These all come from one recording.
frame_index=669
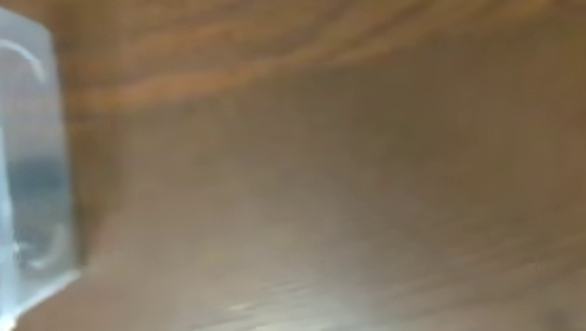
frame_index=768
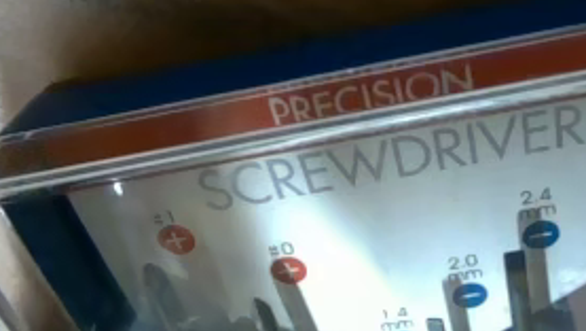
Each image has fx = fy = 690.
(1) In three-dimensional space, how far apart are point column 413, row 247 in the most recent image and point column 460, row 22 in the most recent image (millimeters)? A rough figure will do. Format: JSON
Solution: {"estimate_mm": 22}
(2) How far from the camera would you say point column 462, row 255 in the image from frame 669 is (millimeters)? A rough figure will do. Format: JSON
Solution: {"estimate_mm": 415}
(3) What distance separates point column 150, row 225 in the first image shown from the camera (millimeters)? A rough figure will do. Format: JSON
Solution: {"estimate_mm": 448}
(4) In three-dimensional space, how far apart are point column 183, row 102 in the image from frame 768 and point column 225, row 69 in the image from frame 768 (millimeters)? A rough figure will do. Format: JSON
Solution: {"estimate_mm": 6}
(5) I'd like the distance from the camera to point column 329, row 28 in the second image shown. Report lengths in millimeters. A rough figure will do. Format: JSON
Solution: {"estimate_mm": 67}
